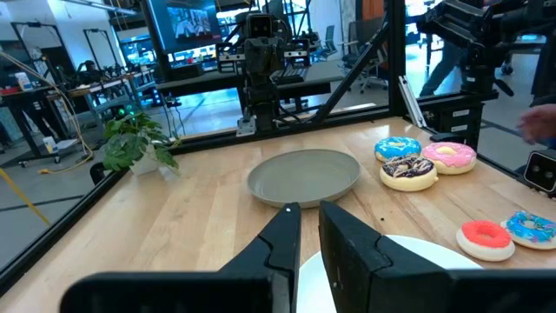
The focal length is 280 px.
How much left-right adjustment before the fingers are lined up with the white plate located at (317, 296) (inches)?

My estimate is 1.0 inches to the right.

If the gripper moves 3.2 inches in the direction it points, is it still short of the white plate located at (317, 296), or not? (Y/N)

Y

What's the vertical misalignment between the gripper heading and the white plate located at (317, 296), seen in the wrist cam (inches)?

Estimate: 6.3 inches down.

